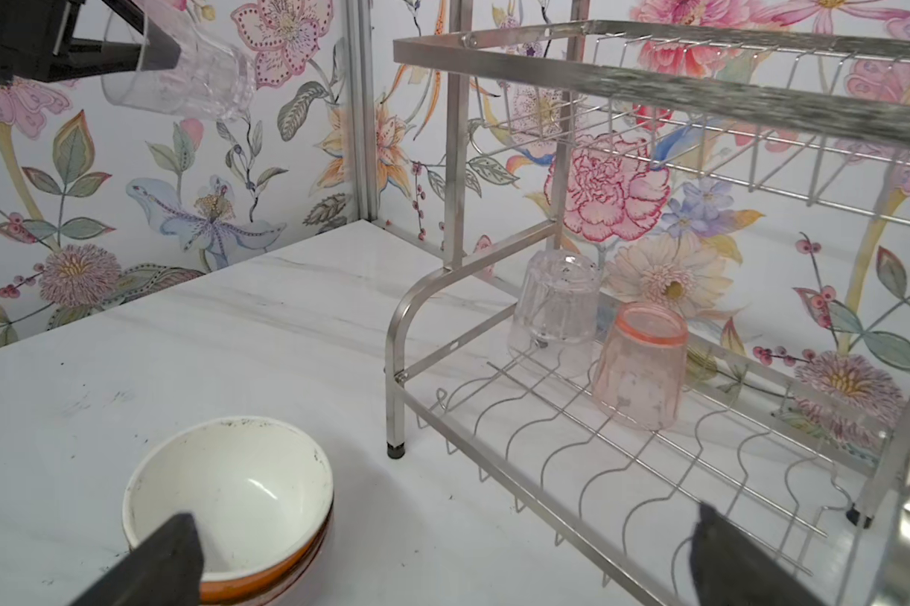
[request] Between saying the dish rack located at (616, 482) is on the photo's right and saying it is on the photo's left, which is the mistake, the second or the first?
[reply] The second
[request] In photo terms, if a rope tied to the dish rack located at (616, 482) is pulled leftwards, does the dish rack located at (616, 482) move away from the centre or toward the centre?
[reply] Toward the centre
